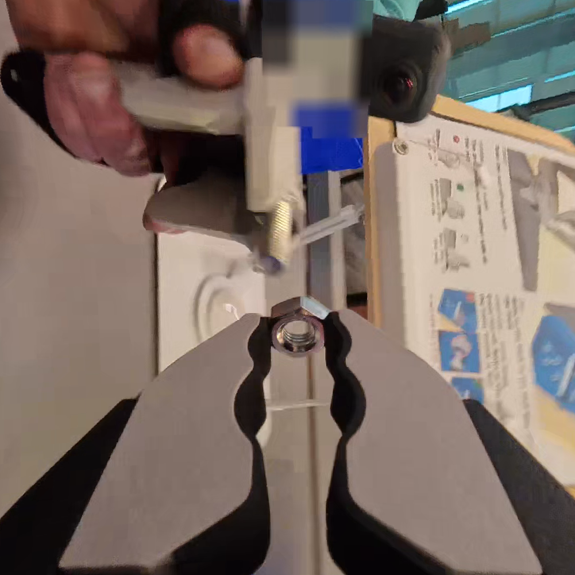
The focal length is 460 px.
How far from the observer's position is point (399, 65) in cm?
24.7

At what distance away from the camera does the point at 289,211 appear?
16.0 cm

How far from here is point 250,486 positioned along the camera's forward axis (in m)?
0.07

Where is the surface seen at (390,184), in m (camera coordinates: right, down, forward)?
(0.071, -0.068, 0.325)

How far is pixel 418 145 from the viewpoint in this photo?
0.36 metres

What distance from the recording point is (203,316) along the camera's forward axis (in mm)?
382

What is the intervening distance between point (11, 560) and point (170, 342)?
0.942 feet

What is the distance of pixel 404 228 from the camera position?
0.31 m

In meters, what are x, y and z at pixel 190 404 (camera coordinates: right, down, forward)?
(-0.019, 0.024, 0.091)

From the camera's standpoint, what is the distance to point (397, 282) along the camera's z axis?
0.981 ft

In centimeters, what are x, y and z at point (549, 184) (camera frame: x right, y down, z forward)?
(22.3, -8.5, 40.3)

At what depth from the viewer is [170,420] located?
0.284ft

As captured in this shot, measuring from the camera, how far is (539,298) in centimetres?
35.8
